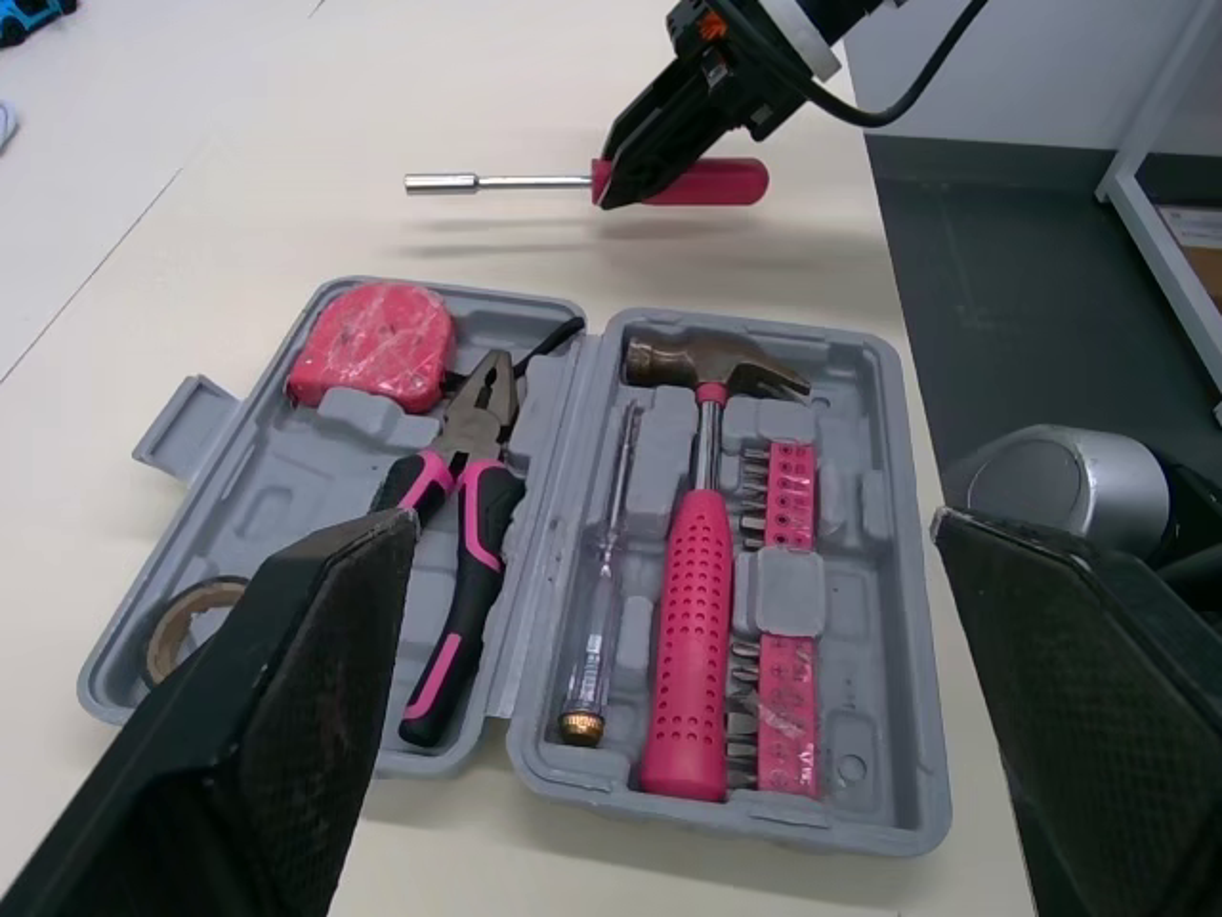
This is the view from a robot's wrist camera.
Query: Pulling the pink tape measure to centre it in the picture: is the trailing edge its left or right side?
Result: left
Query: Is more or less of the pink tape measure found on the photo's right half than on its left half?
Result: less
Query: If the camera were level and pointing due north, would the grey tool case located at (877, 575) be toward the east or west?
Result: east
